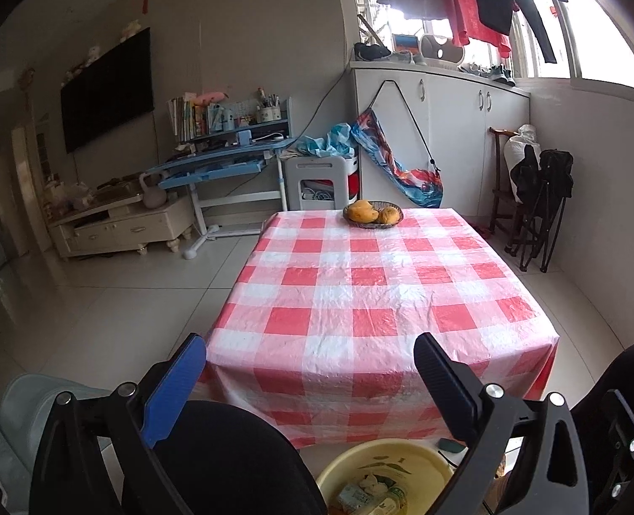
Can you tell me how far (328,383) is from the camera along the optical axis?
10.38 inches

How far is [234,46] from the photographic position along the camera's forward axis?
1.159 m

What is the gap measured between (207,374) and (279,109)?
4.844 feet

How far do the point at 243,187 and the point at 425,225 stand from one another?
52.69 inches

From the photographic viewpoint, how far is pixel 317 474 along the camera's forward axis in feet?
1.455

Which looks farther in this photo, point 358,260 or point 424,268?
point 358,260

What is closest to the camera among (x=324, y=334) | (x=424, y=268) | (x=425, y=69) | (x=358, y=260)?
(x=324, y=334)

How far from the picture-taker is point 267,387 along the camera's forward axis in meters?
0.279

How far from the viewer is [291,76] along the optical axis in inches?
50.30

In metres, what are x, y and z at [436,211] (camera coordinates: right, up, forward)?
(0.318, 0.122, 0.630)

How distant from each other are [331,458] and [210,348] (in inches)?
17.35

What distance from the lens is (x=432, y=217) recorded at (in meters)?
0.602

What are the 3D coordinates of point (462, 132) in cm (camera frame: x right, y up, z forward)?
(83.5, 72.0, 119.3)

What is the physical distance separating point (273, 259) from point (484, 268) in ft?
1.277

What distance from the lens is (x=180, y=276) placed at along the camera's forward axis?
4.104 ft

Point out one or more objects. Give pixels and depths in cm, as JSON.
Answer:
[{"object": "round pale-yellow plastic basin", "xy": [388, 473], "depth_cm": 37.9}]

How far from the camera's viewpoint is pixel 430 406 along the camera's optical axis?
289 millimetres

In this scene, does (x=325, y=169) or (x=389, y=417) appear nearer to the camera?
(x=389, y=417)
